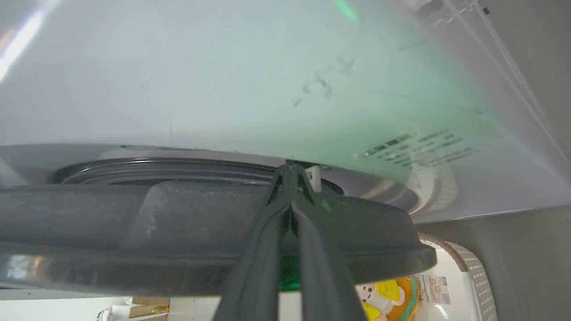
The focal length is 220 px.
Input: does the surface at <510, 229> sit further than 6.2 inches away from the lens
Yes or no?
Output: yes
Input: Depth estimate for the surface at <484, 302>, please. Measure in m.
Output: About 0.313 meters from the camera.
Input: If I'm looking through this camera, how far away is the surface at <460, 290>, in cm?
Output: Estimated at 42.1 centimeters.
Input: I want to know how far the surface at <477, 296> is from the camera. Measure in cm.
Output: I'd say 29.9 centimeters.
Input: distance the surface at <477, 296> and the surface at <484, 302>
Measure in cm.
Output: Just about 3.6 centimeters.
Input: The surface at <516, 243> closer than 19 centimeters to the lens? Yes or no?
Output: no
